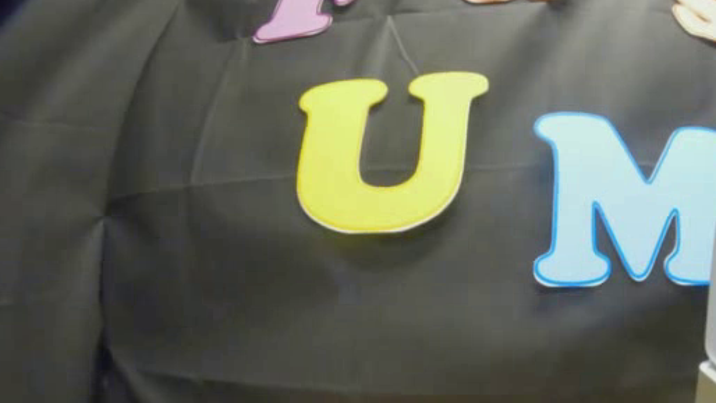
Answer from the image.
Looking through the camera, the spot at pixel column 450, row 43 is about thirty-four inches away.
From the viewpoint of this photo, the spot at pixel column 567, row 49 is thirty-one inches away.
The spot at pixel column 188, row 303 and the spot at pixel column 582, row 50 sit about thirty-nine inches from each other.
Between the spot at pixel column 453, row 342 and the spot at pixel column 188, row 303, the one closer to the camera is the spot at pixel column 453, row 342.
Looking through the camera, the spot at pixel column 626, row 243 is about twenty-five inches away.
The Euclidean distance from the spot at pixel column 453, row 342 to the spot at pixel column 293, row 152 measures twenty-one inches.
